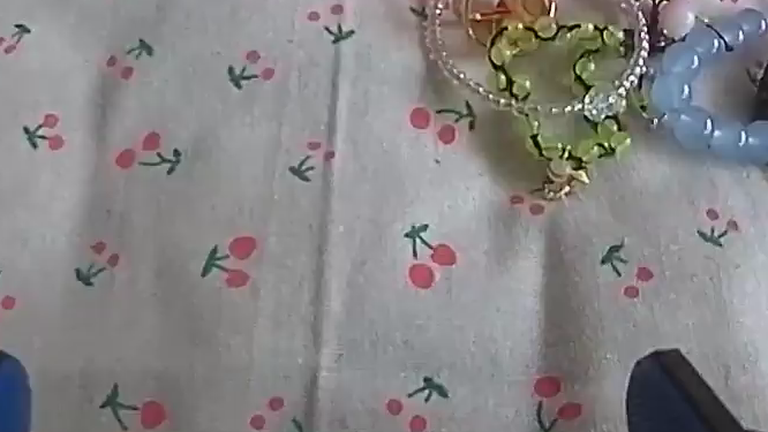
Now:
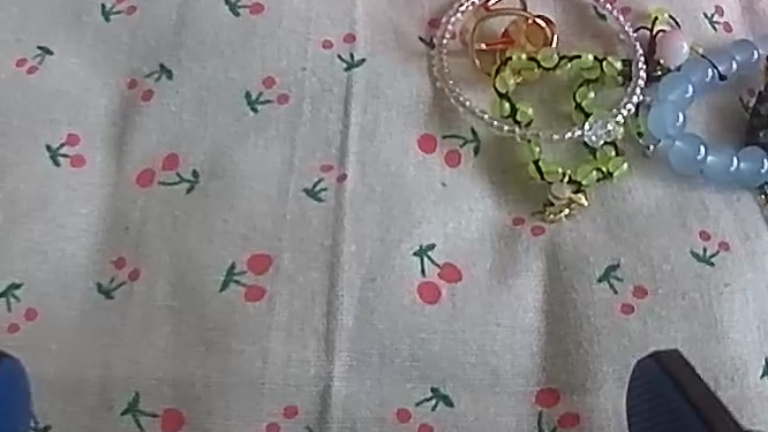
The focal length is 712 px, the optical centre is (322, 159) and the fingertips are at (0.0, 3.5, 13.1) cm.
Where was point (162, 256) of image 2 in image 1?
[146, 242]
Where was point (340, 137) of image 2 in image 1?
[329, 113]
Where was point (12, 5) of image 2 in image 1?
out of view
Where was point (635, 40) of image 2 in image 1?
[638, 10]
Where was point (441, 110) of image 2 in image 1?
[435, 83]
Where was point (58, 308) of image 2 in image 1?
[38, 297]
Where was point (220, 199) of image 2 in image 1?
[205, 181]
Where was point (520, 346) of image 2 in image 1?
[520, 332]
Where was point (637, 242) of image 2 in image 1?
[642, 221]
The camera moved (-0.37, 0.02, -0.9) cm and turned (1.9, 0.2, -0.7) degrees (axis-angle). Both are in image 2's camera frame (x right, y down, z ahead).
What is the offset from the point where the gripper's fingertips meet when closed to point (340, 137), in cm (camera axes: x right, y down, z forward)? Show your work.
Same point in image 1: (329, 113)
Lens distortion: small
With the camera's turn undone = (329, 113) rotated by (-1.9, -0.2, 0.7) degrees = (327, 137)
Disparity in x = 327 - 340 = -13 px
Pixels from centre = 327 - 322 = 5 px
Depth = (focal length * move right - pixels from centre * move ahead) / disparity = (712 * (-0.37) - 5 * (-0.9)) / (-13) = (-263.44 - (-4.5)) / (-13) = -258.94 / (-13) = 19.9 cm
Right of the camera = (x - centre x) * depth / focal length = (340 - 322) * 19.9 / 712 = 0.5 cm
Down from the camera = (y - centre y) * depth / focal length = (137 - 159) * 19.9 / 712 = -0.6 cm
From the fingertips = (right, down, depth) - fingertips = (0.5, -0.6, 19.9) - (0.0, 3.5, 13.1) = (0.5, -4.1, 6.8) cm
Is that point where the fingertips would close? no
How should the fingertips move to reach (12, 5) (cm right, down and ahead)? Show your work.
Same point in image 1: out of view, so can't triangulate
Depth ≈ 21.3 cm
Right of the camera ≈ -10.1 cm
Down from the camera ≈ -5.0 cm
From the fingertips = (right, down, depth) - fingertips = (-10.1, -5.0, 21.3) - (0.0, 3.5, 13.1) = (-10.1, -8.5, 8.2) cm
Is that point where the fingertips would close? no
